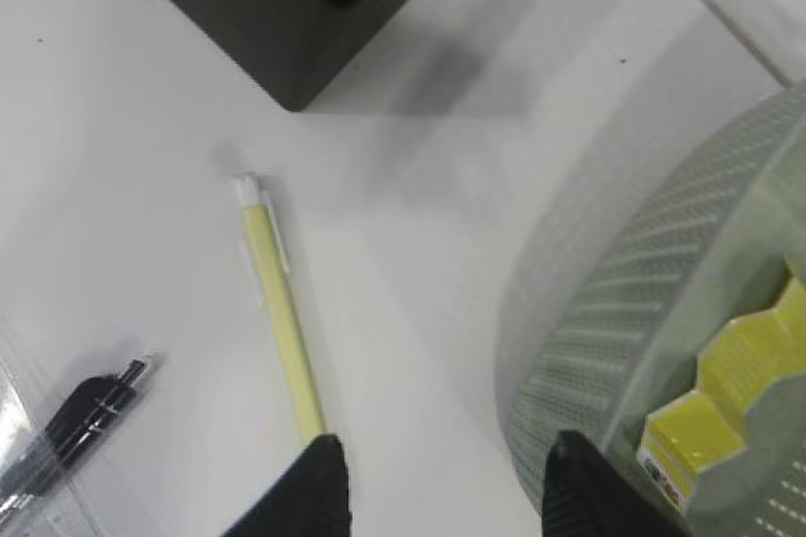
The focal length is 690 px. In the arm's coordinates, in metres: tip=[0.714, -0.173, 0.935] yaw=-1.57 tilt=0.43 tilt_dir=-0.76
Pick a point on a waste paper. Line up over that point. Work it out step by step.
Waste paper: at (735, 385)
Where the gripper would land: (320, 333)
Offset right in the picture ≈ 0.182 m
Offset up in the picture ≈ -0.030 m
Picture right, in the arm's axes = (cos(yaw), sin(yaw)) = (cos(-1.57), sin(-1.57)) = (0.001, -1.000)
Picture up, in the arm's axes = (-sin(yaw), cos(yaw)) = (1.000, 0.001)
Move = offset right * picture right + offset up * picture up = 0.182 * (0.001, -1.000) + (-0.030) * (1.000, 0.001) = (-0.030, -0.182) m
New position = tip + move = (0.714, -0.173) + (-0.030, -0.182) = (0.684, -0.355) m
Distance to move = sqrt((-0.030)^2 + (-0.182)^2) = 0.184 m
Lined up before moving (within 0.02 m)? 0.184 >= 0.02, so no
